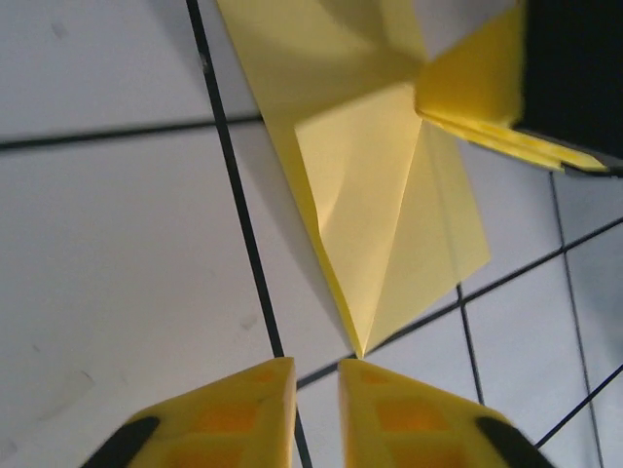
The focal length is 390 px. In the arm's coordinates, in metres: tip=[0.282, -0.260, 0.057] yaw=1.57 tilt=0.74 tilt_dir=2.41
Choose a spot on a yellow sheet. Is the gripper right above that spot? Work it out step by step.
Yellow sheet: pixel (380, 184)
Where the gripper would land: (242, 341)
Gap right in the picture ≈ 0.061 m
Gap up in the picture ≈ 0.061 m
Picture right, in the arm's axes = (cos(yaw), sin(yaw)) = (cos(1.57), sin(1.57)) = (0.001, 1.000)
Picture up, in the arm's axes = (-sin(yaw), cos(yaw)) = (-1.000, 0.001)
Move = gap right × picture right + gap up × picture up = 0.061 × (0.001, 1.000) + 0.061 × (-1.000, 0.001) = (-0.061, 0.061) m
New position = tip + move = (0.282, -0.260) + (-0.061, 0.061) = (0.221, -0.199) m
Length of the move = √((-0.061)² + 0.061²) = 0.086 m
Lined up (within 0.02 m)? 0.086 ≥ 0.02, so no
